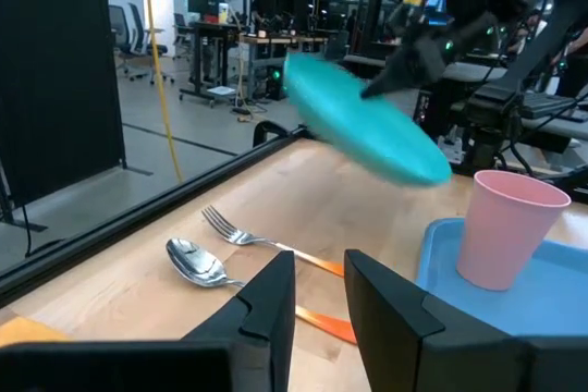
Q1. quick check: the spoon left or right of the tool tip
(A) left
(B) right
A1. A

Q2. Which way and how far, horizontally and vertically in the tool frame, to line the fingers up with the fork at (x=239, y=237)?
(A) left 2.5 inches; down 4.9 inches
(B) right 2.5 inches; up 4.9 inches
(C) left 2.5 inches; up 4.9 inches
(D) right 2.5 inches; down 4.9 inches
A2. A

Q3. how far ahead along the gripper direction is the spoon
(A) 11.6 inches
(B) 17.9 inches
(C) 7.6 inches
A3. C

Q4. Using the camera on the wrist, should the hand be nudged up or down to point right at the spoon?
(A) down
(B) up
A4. A

